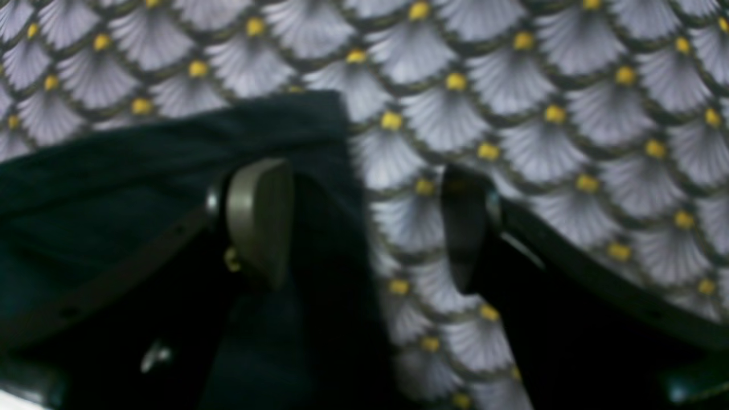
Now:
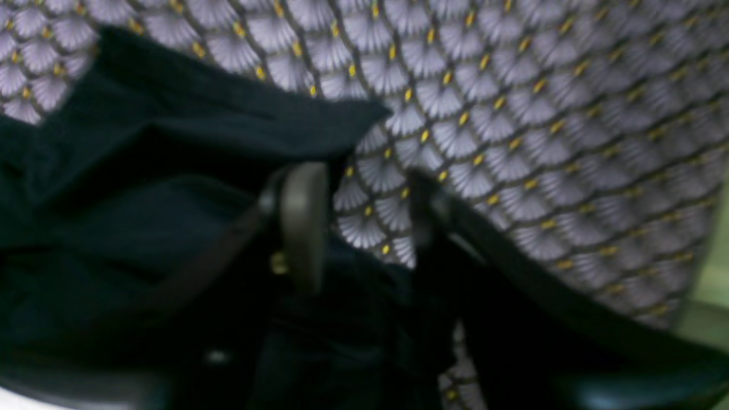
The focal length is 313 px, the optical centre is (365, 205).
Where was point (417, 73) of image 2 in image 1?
[530, 182]
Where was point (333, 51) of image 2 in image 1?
[389, 159]
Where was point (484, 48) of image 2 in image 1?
[648, 132]
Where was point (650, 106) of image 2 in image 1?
out of view
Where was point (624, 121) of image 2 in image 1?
out of view
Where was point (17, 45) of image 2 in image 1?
out of view
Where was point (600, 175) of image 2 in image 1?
out of view
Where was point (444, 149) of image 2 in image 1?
hidden
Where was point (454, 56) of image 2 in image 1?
[594, 149]
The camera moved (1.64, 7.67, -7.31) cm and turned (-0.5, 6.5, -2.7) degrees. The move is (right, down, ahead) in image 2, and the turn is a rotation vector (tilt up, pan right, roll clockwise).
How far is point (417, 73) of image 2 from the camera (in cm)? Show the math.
Match in image 1: (530, 182)
Lens distortion: small
Corrected for the turn = (530, 182) rotated by (0.5, -6.5, 2.7) degrees = (488, 187)
Parallax in y = 187 − 73 = 114 px
Pixels from centre = 187 − 205 = -18 px
Depth = (focal length × move down − pixels from centre × move ahead) / parallax = (313 × 7.67 − (-18) × (-7.31)) / 114 = (2400.71 − 131.58) / 114 = 2269.13 / 114 = 19.9 cm
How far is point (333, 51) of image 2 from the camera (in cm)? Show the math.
Match in image 1: (389, 159)
Lens distortion: small
Corrected for the turn = (389, 159) rotated by (0.5, -6.5, 2.7) degrees = (356, 157)
Parallax in y = 157 − 51 = 106 px
Pixels from centre = 157 − 205 = -48 px
Depth = (focal length × move down − pixels from centre × move ahead) / parallax = (313 × 7.67 − (-48) × (-7.31)) / 106 = (2400.71 − 350.88) / 106 = 2049.83 / 106 = 19.3 cm
